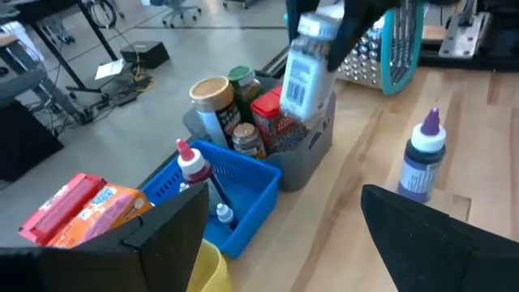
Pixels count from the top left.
> In the left-right direction, how far is the grey tray at (x=319, y=139) from the fingers? Tell me briefly.
Probably 6.2 centimetres to the right.
